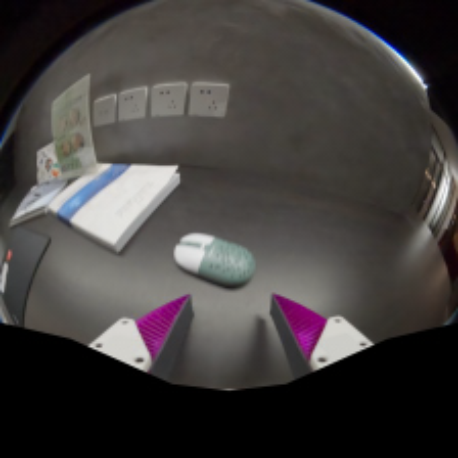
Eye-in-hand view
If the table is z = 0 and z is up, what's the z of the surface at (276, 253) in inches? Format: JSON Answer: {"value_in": 0.0}
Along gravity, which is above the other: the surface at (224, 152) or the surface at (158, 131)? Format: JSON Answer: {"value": "surface at (158, 131)"}
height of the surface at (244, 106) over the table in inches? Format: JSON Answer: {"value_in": 7.2}
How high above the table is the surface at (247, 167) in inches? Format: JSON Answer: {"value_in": 0.8}
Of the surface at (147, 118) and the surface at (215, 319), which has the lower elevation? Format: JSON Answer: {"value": "surface at (215, 319)"}
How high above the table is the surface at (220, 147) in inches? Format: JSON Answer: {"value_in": 2.6}
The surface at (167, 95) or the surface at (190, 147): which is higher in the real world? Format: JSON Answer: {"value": "surface at (167, 95)"}
